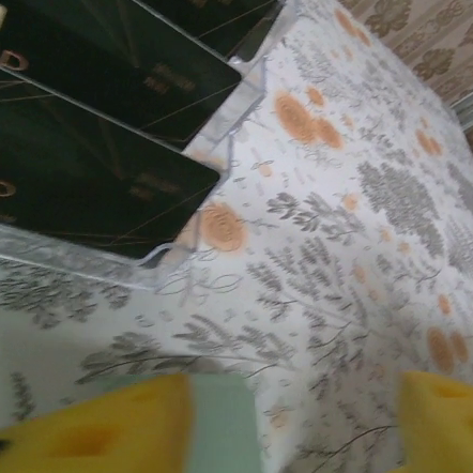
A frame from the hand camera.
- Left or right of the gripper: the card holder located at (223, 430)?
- Left for the card holder located at (223, 430).
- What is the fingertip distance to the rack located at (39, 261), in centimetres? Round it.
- Approximately 11cm.
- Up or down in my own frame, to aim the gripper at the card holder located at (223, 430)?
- The gripper should go down.
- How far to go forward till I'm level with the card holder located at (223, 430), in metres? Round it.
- About 0.03m.
